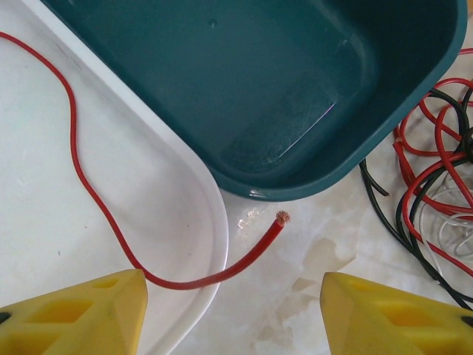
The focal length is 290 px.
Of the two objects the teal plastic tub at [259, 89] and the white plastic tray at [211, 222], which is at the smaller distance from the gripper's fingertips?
The white plastic tray
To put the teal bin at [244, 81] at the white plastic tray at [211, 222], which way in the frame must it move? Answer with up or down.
Down
